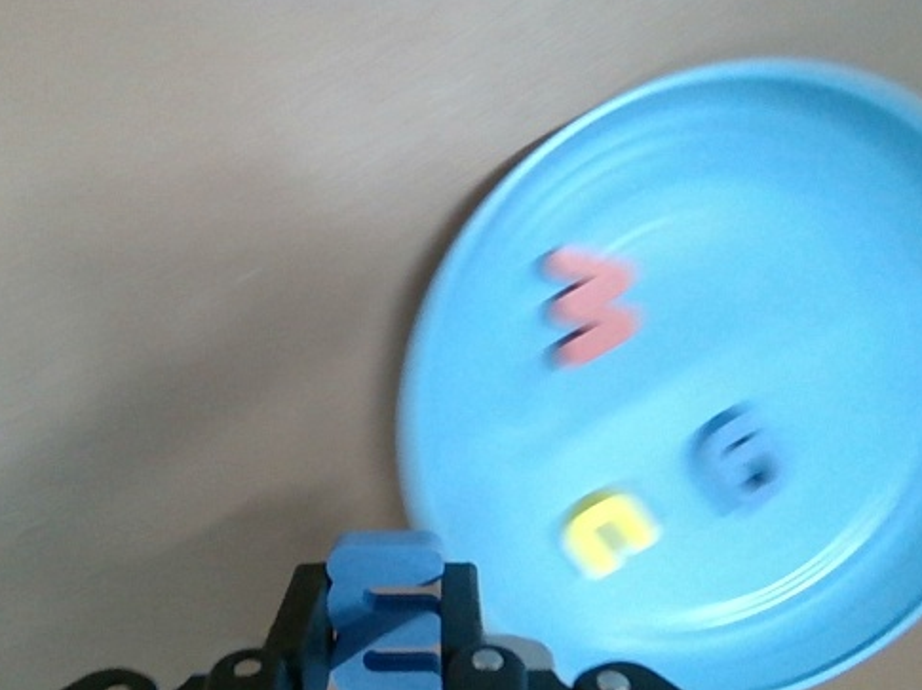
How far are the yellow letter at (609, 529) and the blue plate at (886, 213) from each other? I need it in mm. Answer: 130 mm
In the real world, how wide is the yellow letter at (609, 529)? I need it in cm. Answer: 2.8 cm
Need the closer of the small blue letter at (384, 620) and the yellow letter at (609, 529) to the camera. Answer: the small blue letter
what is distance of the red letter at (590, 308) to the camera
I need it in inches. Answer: 8.7 in
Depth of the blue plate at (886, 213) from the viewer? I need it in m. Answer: 0.225 m
